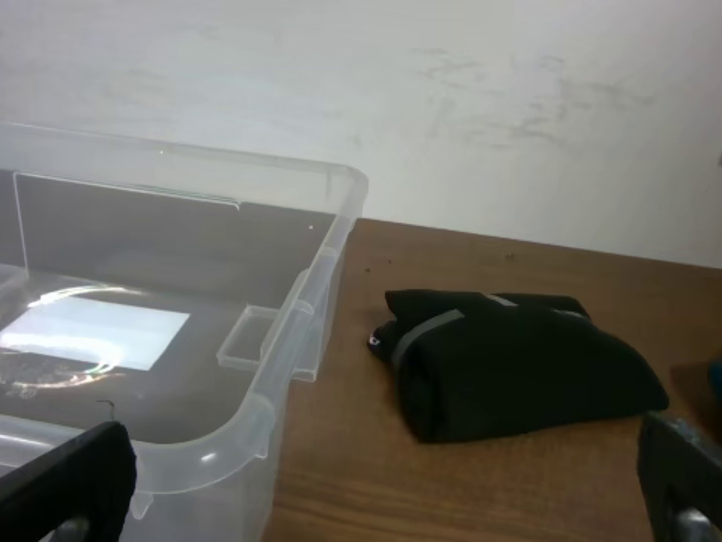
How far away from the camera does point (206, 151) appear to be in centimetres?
36.8

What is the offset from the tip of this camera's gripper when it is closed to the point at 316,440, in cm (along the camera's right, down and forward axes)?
(-2.9, 7.4, 21.7)

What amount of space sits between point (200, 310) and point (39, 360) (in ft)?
0.400

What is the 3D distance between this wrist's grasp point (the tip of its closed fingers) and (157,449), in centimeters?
7.5

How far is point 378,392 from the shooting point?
1.169 feet

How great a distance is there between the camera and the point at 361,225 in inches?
24.32

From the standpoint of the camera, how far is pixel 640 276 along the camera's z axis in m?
0.574

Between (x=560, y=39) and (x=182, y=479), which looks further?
(x=560, y=39)

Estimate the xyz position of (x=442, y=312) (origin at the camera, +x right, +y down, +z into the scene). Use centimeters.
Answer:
(6.2, 3.1, 36.6)

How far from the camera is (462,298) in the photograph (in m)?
0.383

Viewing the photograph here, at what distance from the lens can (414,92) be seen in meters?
0.564

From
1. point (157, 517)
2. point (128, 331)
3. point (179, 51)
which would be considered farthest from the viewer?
point (179, 51)

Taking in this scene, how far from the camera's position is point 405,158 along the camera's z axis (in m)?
0.601

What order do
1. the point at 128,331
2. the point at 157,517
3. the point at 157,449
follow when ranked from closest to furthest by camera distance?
the point at 157,449
the point at 157,517
the point at 128,331

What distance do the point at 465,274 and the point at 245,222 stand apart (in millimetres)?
253

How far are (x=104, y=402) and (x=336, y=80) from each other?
0.417 metres

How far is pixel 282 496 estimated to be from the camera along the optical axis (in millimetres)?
276

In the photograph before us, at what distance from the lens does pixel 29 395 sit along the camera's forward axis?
0.322 meters

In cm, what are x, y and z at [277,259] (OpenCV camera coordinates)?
(-6.8, -0.9, 39.9)

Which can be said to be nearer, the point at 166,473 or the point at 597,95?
the point at 166,473

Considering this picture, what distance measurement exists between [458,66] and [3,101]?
575 mm

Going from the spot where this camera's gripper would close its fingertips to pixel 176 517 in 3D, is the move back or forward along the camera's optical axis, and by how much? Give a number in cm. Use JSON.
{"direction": "forward", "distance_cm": 8.2}

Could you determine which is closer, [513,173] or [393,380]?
[393,380]

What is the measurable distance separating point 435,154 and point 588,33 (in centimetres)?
20.6

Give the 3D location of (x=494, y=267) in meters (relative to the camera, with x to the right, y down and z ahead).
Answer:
(0.152, -0.004, 0.555)

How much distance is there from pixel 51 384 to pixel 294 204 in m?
0.209

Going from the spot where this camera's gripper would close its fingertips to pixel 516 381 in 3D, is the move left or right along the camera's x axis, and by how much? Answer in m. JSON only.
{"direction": "right", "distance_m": 0.104}
